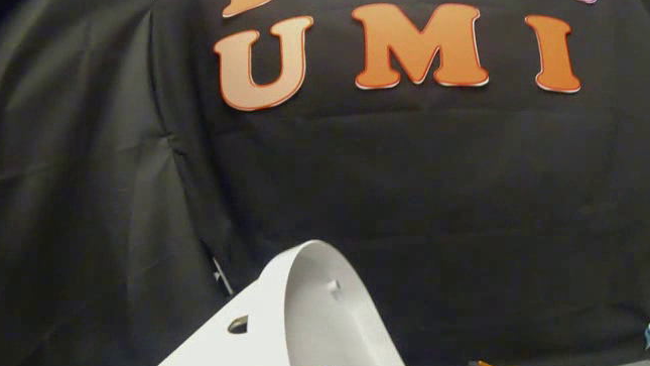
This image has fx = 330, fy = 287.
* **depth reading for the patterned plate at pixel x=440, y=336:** Not in the image.
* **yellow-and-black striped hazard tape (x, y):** Not in frame.
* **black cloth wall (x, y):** x=503, y=218
